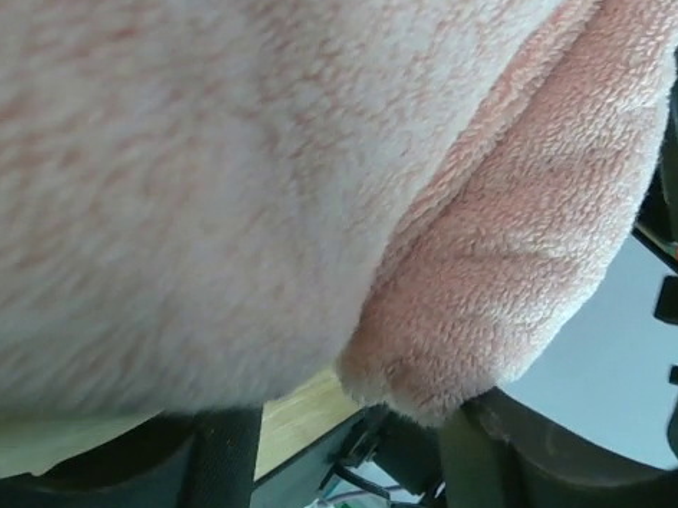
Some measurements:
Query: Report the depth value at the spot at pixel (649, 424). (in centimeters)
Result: 69.9
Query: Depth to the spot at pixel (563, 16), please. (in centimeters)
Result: 10.6
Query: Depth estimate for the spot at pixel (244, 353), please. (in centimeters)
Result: 9.4
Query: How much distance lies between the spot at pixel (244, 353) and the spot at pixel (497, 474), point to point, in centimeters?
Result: 4.4
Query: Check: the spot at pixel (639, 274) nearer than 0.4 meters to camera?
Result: Nope.
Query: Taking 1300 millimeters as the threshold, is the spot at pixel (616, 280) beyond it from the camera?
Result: Nope.
